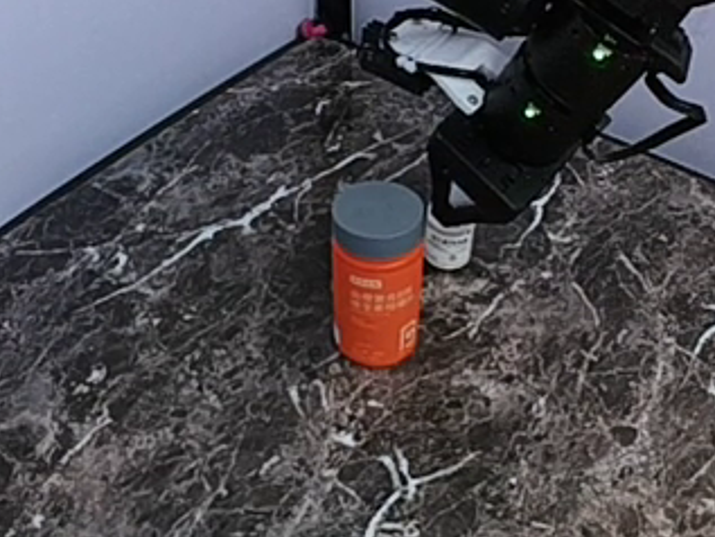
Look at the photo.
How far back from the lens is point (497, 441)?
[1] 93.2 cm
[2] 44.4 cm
2
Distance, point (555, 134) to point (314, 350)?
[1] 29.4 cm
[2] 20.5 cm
2
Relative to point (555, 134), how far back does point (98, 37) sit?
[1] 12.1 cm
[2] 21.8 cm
2
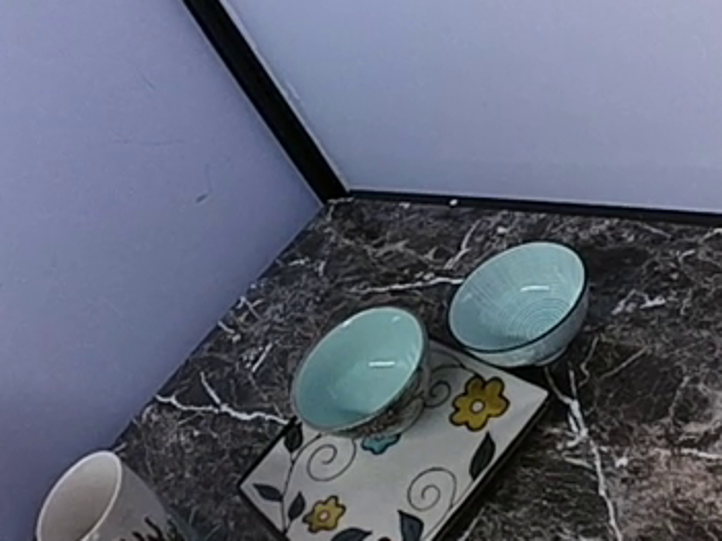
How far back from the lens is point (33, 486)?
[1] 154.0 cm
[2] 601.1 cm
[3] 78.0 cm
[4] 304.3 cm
3
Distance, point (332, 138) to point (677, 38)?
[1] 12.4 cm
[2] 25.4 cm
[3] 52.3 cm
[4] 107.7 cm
3
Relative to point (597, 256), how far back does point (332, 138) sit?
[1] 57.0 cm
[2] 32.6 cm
2
